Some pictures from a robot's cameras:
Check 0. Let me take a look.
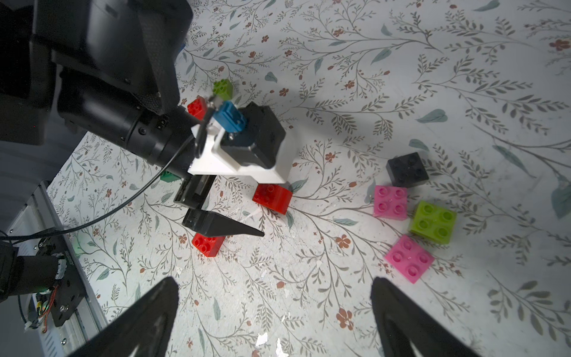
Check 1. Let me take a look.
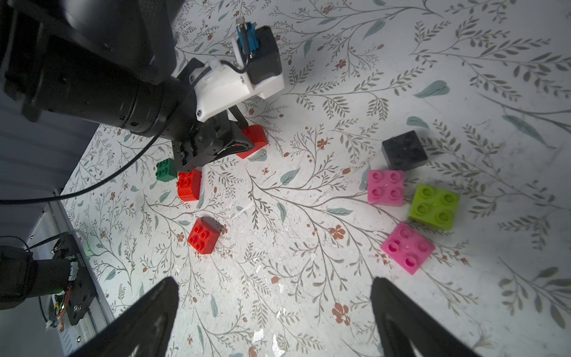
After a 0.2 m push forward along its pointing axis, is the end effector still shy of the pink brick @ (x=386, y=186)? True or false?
False.
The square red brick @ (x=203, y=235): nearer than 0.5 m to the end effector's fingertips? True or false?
True.
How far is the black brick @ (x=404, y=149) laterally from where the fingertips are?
The horizontal offset in the image from the tool tip to the black brick @ (x=404, y=149) is 0.13 m right.
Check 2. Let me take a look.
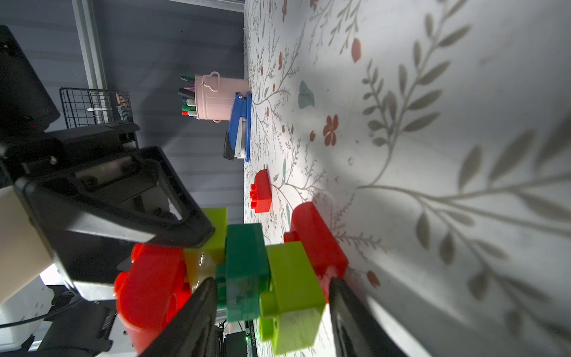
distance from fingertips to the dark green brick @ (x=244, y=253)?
The Euclidean distance from the gripper fingertips to the dark green brick @ (x=244, y=253) is 0.02 m.
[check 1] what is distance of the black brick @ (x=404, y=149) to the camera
The black brick @ (x=404, y=149) sits 0.20 m from the camera.
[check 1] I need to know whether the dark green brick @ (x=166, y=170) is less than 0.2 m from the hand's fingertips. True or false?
False.
